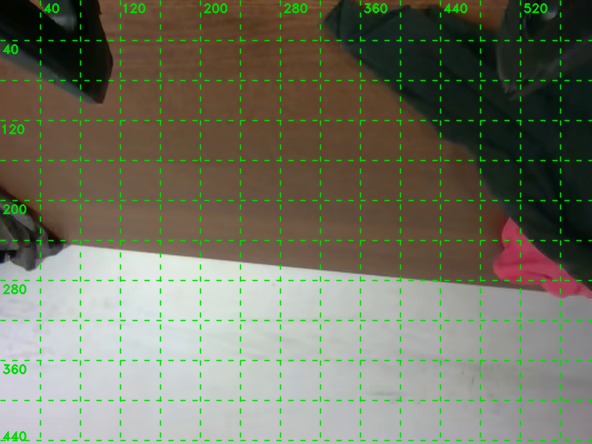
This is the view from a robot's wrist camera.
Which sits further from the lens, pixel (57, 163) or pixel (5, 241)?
pixel (5, 241)

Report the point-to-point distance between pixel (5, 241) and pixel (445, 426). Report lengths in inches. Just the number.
27.3

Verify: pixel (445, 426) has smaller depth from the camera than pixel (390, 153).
nope

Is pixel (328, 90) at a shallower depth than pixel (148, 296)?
yep

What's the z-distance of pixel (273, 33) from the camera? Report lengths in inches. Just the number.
11.0

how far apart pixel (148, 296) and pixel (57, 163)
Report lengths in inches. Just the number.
9.9

